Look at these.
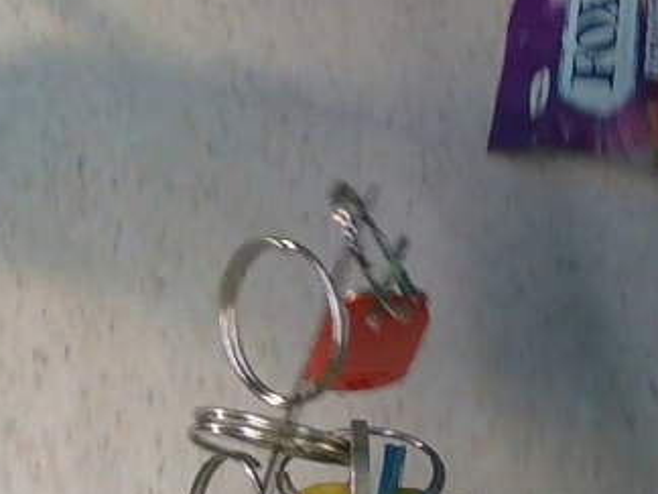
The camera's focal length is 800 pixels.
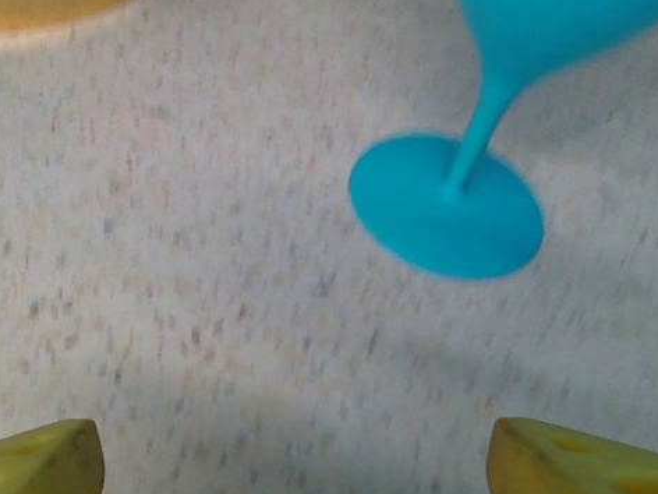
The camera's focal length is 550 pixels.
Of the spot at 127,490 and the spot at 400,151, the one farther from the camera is the spot at 400,151.
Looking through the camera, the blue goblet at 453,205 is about 20.6 cm away.
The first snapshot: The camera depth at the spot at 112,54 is 38.1 cm.
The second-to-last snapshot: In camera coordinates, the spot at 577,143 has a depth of 36.1 cm.
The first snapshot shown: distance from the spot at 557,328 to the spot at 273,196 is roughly 13.6 cm
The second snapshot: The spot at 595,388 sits 17.2 cm from the camera.
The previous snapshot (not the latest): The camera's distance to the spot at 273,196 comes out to 35.4 cm.
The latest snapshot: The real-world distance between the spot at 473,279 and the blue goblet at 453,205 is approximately 3.1 cm.
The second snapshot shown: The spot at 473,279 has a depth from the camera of 19.0 cm.
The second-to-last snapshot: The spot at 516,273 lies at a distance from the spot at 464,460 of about 8.6 cm.
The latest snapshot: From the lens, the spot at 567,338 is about 18.2 cm away.
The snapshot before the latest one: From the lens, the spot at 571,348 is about 33.4 cm away.
